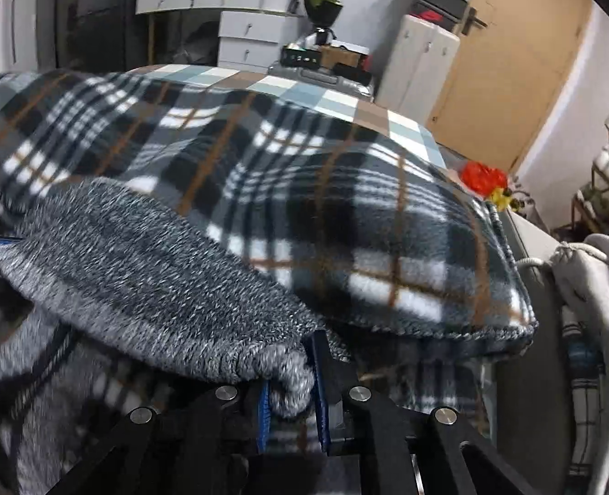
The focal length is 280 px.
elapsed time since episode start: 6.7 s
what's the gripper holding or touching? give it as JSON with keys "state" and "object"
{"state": "holding", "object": "grey knit fabric item"}
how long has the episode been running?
It has been running for 6.7 s.
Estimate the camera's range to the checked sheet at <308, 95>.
Roughly 18.0 in
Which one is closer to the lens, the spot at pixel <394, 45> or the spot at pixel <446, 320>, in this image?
The spot at pixel <446, 320>
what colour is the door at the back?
The door is a light tan, wood-like colour.
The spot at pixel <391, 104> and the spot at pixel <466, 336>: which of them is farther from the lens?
The spot at pixel <391, 104>
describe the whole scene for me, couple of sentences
A gripper is working over a bed or similar surface covered with plaid fabric, with a knit item in the foreground. Behind it are a set of drawers, some boxes and dark items, a pale upright case and a door. Flowers and some bundled cloth are on the right.
